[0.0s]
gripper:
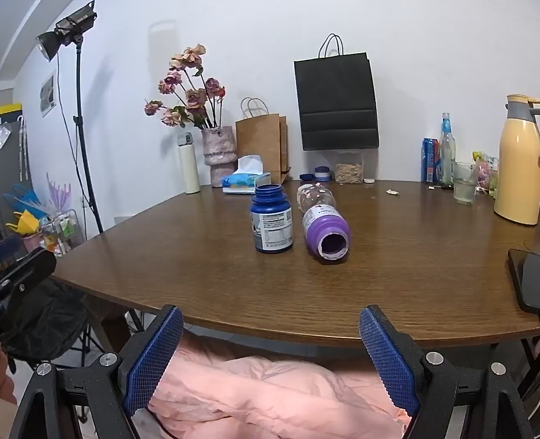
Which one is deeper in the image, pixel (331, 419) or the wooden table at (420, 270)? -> the wooden table at (420, 270)
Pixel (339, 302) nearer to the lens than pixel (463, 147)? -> yes
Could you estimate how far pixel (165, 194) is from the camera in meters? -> ~1.223 metres
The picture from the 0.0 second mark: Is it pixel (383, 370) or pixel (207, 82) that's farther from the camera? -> pixel (207, 82)
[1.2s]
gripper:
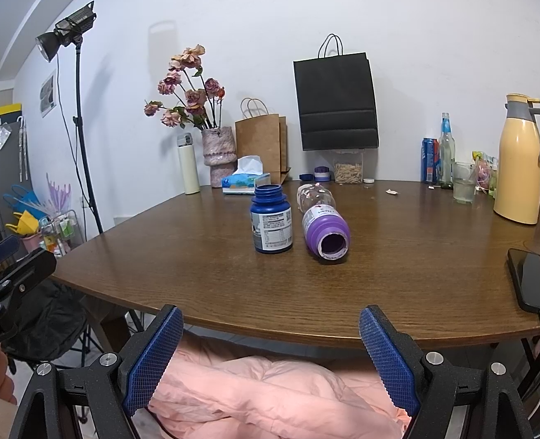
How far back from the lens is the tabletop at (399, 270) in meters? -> ~0.299 metres
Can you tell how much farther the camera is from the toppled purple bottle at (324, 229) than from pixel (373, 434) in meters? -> ~0.178 metres
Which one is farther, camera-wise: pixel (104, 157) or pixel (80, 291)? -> pixel (104, 157)
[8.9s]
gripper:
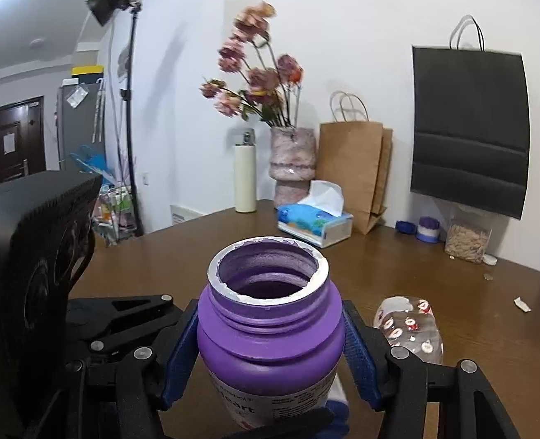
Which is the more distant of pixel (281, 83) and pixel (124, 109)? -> pixel (124, 109)
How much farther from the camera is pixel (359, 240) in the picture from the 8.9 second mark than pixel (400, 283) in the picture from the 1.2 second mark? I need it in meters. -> 0.254 metres
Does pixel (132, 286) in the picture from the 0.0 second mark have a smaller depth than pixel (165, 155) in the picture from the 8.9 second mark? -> yes
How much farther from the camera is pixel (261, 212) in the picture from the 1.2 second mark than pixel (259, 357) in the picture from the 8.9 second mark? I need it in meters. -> 0.295 metres
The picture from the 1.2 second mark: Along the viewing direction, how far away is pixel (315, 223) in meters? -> ~0.342 metres
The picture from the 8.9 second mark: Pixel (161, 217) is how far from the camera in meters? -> ~1.539 metres
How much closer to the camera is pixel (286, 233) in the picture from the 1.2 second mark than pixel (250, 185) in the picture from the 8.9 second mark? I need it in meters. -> 0.316 metres
